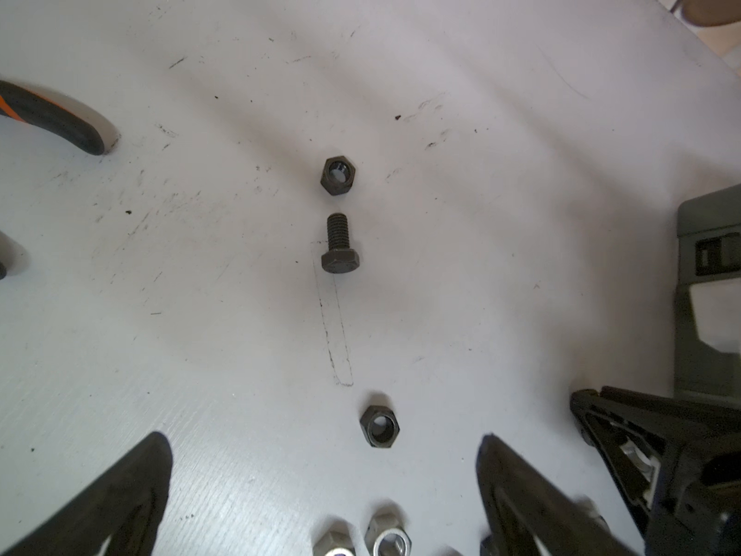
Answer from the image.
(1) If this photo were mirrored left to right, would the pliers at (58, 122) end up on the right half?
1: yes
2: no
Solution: 1: yes
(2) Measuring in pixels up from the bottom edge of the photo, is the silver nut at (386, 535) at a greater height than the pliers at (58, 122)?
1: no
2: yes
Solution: 1: no
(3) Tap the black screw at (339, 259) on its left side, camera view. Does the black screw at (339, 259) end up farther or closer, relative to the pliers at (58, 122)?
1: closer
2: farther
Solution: 2: farther
